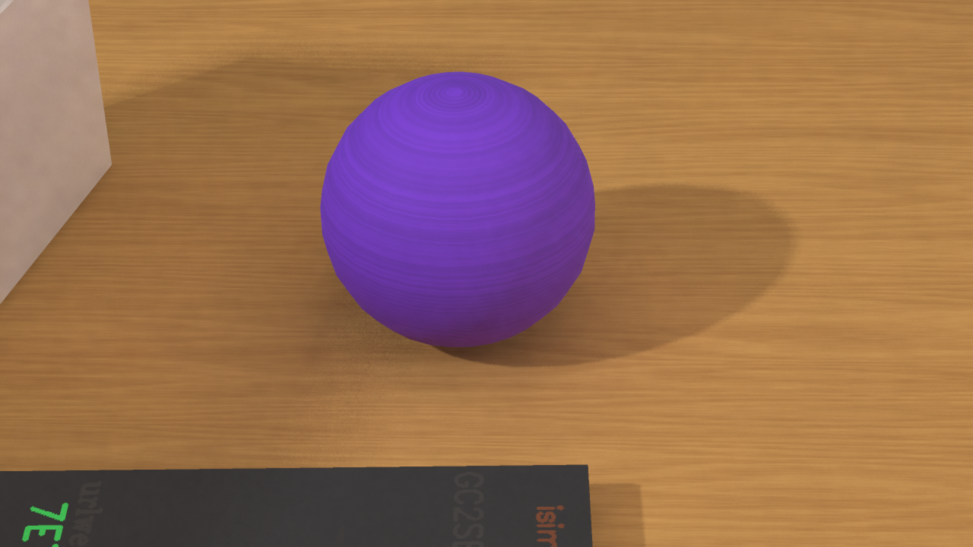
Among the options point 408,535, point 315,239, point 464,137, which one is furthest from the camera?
point 315,239

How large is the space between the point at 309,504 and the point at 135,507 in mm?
38

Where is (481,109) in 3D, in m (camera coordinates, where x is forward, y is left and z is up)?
(0.492, 0.001, 0.038)

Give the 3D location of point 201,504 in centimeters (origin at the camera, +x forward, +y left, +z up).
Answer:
(46.4, 6.2, -5.1)

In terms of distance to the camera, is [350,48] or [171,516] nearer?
[171,516]

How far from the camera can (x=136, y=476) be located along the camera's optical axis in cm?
47.2

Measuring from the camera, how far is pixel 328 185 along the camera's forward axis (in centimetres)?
50.4

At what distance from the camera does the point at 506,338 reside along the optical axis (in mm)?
514

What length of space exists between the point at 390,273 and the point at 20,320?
0.353 feet

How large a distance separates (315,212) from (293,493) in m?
0.127

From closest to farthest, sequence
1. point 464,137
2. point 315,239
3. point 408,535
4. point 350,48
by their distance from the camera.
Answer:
point 408,535
point 464,137
point 315,239
point 350,48

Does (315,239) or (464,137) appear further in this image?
(315,239)

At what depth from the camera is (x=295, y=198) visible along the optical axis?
0.581 m

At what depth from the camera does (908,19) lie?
657mm

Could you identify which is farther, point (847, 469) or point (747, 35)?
point (747, 35)

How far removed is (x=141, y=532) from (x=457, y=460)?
77mm

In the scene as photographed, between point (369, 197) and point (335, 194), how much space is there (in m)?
0.013

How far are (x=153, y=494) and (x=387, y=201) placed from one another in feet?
0.278

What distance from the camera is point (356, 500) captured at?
465mm

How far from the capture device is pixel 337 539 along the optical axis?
0.455 meters

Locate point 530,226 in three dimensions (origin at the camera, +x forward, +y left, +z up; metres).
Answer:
(0.488, -0.010, 0.011)

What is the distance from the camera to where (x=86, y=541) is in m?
0.455

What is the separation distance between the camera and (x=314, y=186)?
58.6 centimetres
